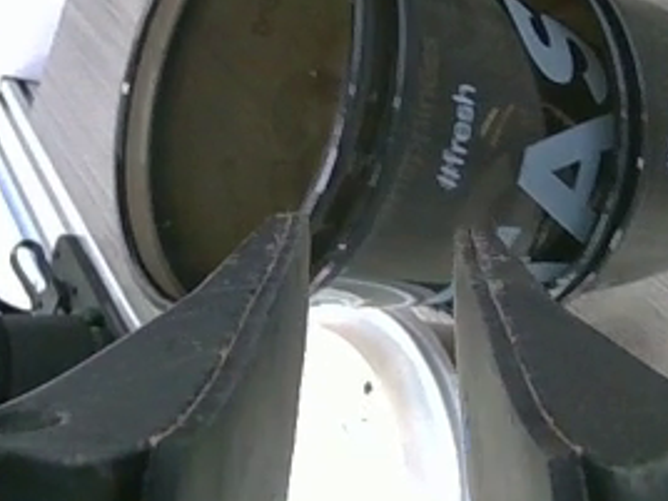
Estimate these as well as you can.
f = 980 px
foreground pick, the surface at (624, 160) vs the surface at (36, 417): the surface at (36, 417)
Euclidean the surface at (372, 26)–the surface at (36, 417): 9.5 cm
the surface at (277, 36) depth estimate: 20.5 cm
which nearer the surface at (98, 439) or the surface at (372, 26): the surface at (98, 439)
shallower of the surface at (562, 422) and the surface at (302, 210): the surface at (562, 422)
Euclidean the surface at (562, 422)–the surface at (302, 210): 8.7 cm
